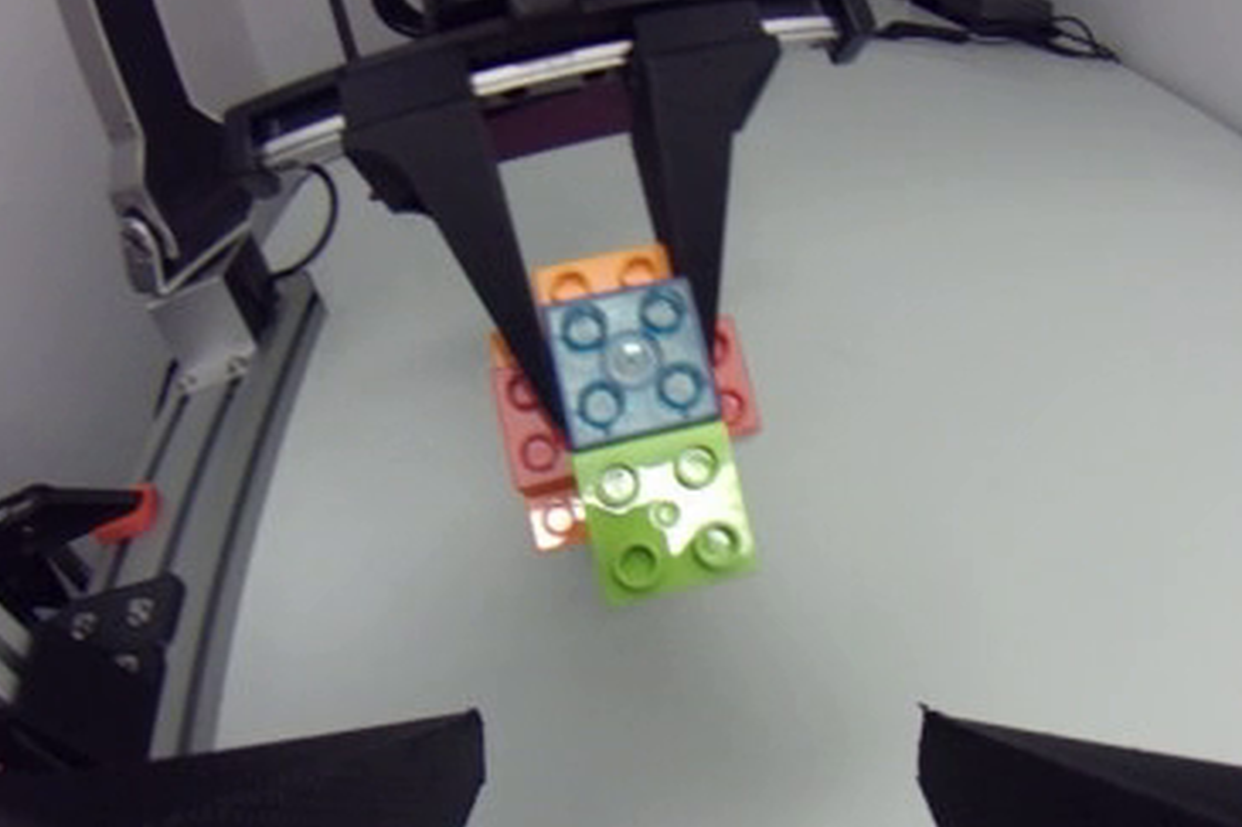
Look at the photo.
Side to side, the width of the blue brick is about 30 millimetres.
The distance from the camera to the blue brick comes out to 153 millimetres.
